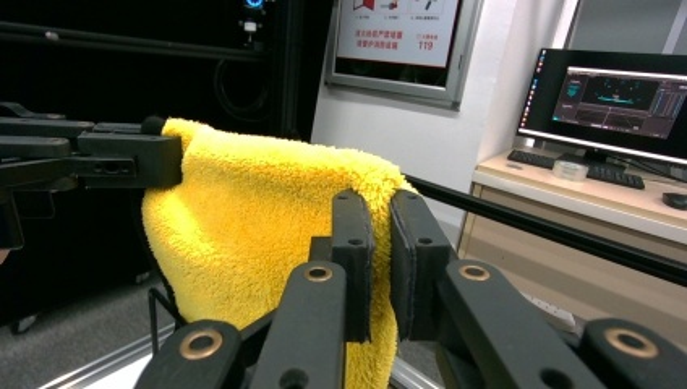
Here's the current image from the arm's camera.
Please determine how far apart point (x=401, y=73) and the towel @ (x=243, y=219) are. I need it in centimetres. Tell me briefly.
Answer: Best guess: 131.5 cm.
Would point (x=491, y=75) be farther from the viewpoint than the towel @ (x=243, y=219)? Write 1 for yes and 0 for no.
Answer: 1
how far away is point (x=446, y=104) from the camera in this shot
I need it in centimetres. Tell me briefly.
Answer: Around 127.0 cm.
